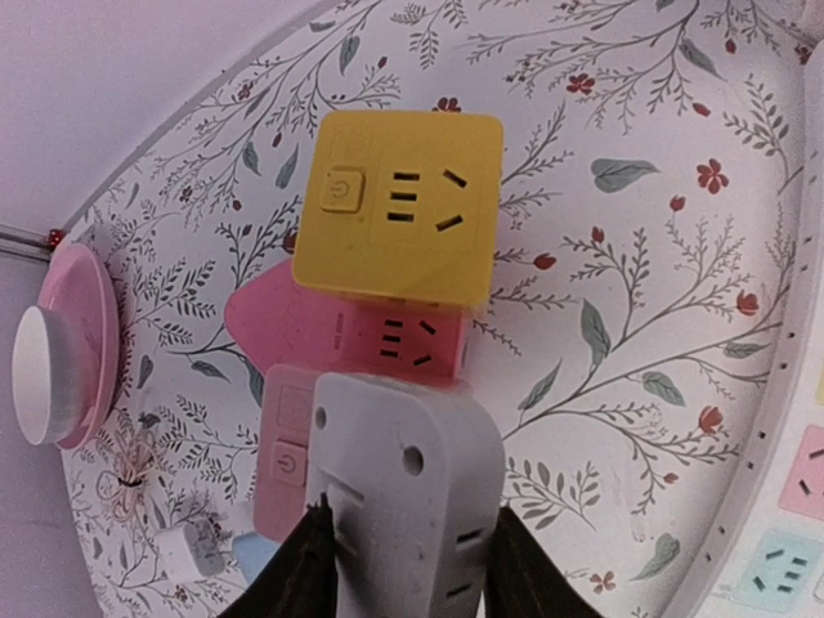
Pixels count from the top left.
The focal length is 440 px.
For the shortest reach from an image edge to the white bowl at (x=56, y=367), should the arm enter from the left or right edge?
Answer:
left
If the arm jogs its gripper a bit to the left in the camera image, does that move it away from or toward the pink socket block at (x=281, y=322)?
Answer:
toward
